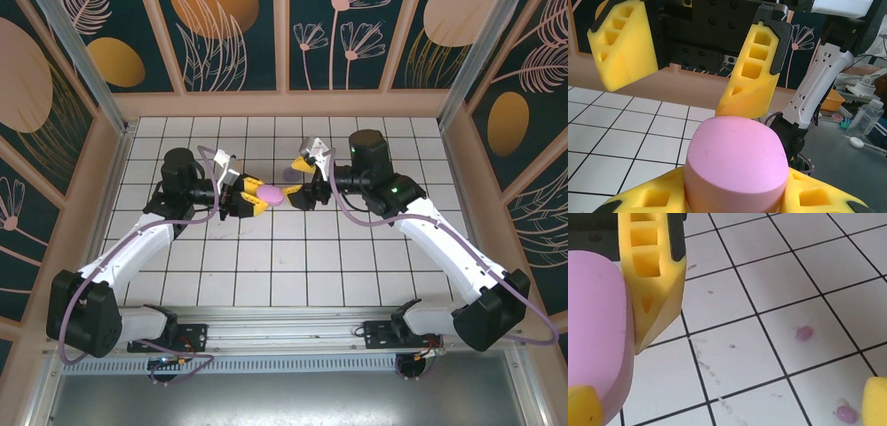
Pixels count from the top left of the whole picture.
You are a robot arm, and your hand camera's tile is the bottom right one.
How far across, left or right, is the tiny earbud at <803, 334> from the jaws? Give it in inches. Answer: right 4.3
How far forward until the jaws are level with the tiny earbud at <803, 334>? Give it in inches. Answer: 12.5
